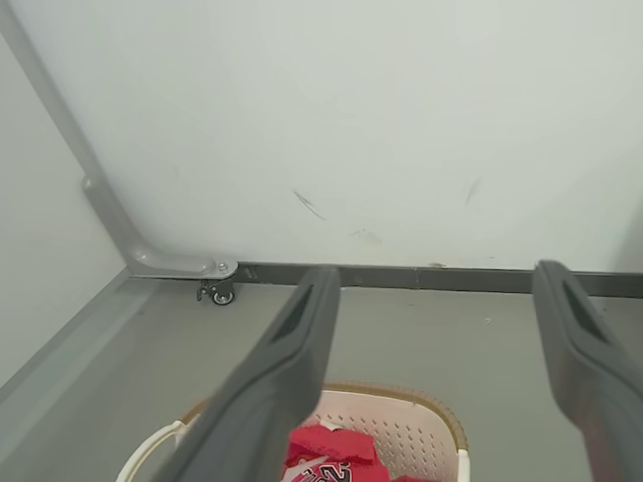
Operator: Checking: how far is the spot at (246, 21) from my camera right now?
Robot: It's about 62.2 centimeters away.
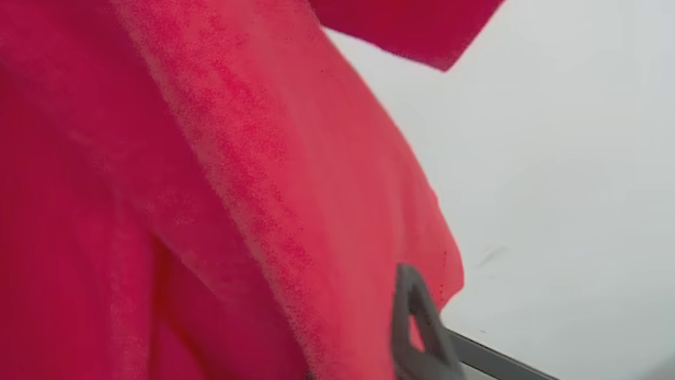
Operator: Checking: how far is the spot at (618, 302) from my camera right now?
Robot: It's about 52.8 centimeters away.
